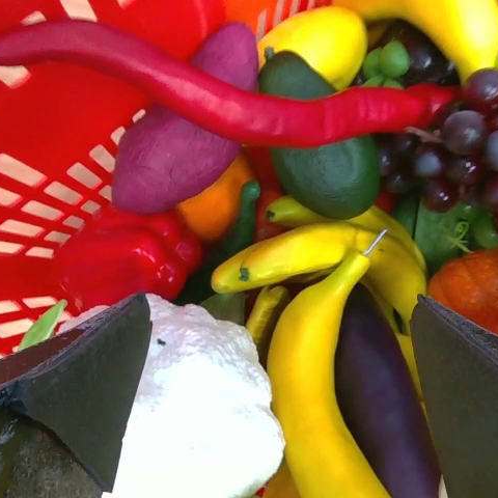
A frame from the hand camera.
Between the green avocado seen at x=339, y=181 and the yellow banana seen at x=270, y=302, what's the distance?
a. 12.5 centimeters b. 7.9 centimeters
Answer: b
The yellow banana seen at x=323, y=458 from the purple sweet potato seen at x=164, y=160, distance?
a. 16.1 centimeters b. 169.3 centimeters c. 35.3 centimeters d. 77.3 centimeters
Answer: a
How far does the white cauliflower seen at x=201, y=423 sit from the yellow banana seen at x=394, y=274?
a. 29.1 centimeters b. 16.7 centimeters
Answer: b
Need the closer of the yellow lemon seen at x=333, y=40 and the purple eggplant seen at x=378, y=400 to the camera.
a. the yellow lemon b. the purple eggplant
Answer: b
